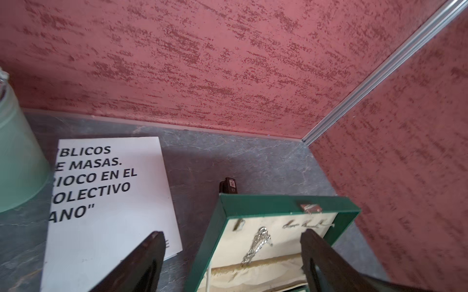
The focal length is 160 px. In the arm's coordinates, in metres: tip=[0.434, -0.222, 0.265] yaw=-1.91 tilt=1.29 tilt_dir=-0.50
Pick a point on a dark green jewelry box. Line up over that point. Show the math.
Dark green jewelry box: at (277, 213)
Going straight down, the gripper lands at: (158, 288)
Offset right in the image ≈ 0.077 m
Offset up in the image ≈ 0.045 m
Image right, in the arm's axes = (cos(yaw), sin(yaw)) = (cos(-1.91), sin(-1.91)) = (-0.333, -0.943)
Image up, in the arm's axes = (-sin(yaw), cos(yaw)) = (0.943, -0.333)
Move = offset right · image right + offset up · image up = 0.077 · (-0.333, -0.943) + 0.045 · (0.943, -0.333) = (0.017, -0.088) m
New position = tip + move = (0.434, -0.222) + (0.017, -0.088) = (0.451, -0.310) m
Length of the move = √(0.017² + (-0.088)²) = 0.090 m
Lined up already (within 0.02 m)? 0.090 ≥ 0.02, so no
